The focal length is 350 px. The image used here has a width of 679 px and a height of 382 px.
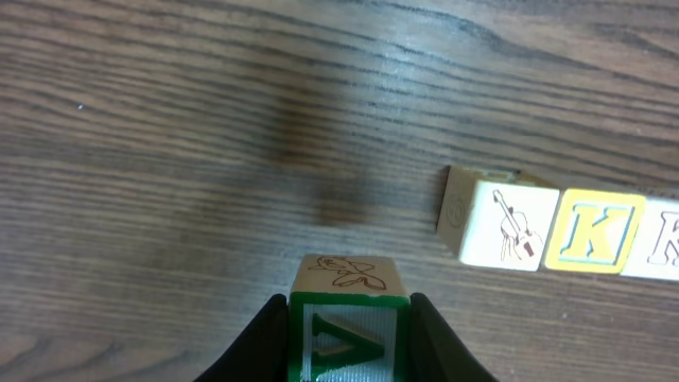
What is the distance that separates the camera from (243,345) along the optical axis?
0.066 m

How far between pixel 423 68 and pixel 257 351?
0.113 metres

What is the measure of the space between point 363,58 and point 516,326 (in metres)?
0.140

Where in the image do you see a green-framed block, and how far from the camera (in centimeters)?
(348, 325), 8.2 centimeters

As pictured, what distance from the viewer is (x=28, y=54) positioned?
0.125 metres

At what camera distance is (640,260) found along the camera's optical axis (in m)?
0.122

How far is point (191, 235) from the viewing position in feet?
0.476

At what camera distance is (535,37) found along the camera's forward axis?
0.428 feet

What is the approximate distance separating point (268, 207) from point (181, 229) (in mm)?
38

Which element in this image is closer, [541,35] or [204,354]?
[541,35]

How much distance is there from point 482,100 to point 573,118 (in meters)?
0.039

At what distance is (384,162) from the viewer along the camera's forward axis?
0.140 metres

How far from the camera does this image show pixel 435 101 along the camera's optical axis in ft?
0.443

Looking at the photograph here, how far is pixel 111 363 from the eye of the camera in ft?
0.522

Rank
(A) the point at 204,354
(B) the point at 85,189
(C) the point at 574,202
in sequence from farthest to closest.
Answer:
(A) the point at 204,354 → (B) the point at 85,189 → (C) the point at 574,202

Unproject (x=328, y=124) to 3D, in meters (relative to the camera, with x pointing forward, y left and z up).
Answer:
(0.136, 0.005, 0.026)

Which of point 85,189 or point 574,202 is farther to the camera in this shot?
point 85,189

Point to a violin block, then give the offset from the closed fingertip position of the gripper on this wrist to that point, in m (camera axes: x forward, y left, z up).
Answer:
(502, 225), offset (0.022, -0.056, 0.022)

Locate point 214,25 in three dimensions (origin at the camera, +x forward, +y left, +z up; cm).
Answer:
(12.5, 4.6, 6.1)
